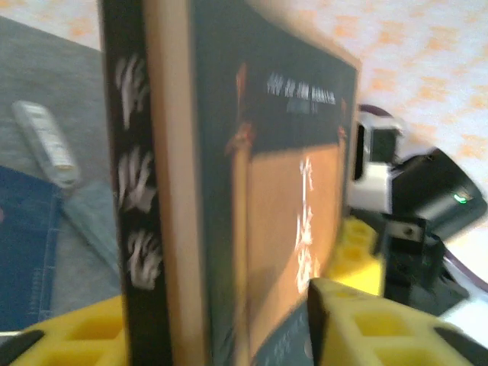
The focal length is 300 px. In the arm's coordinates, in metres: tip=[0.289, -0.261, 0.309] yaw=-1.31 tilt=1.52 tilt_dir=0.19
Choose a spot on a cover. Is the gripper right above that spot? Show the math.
Cover: at (290, 191)
Going straight down, the gripper lands at: (244, 294)
Offset right in the image ~ -0.012 m, after correcting for the viewing angle (in raw pixels, the point is right of the landing spot)
Offset up in the image ~ 0.019 m
Image right, in the arm's axes = (cos(yaw), sin(yaw)) = (cos(-1.31), sin(-1.31)) = (0.258, -0.966)
Image up, in the arm's axes = (-sin(yaw), cos(yaw)) = (0.966, 0.258)
Move = offset right * image right + offset up * image up = -0.012 * (0.258, -0.966) + 0.019 * (0.966, 0.258) = (0.015, 0.016) m
Target = tip + move = (0.289, -0.261) + (0.015, 0.016) = (0.304, -0.245) m
Length of the move = sqrt(0.015**2 + 0.016**2) = 0.022 m
Lined up (within 0.02 m)? 0.022 >= 0.02, so no
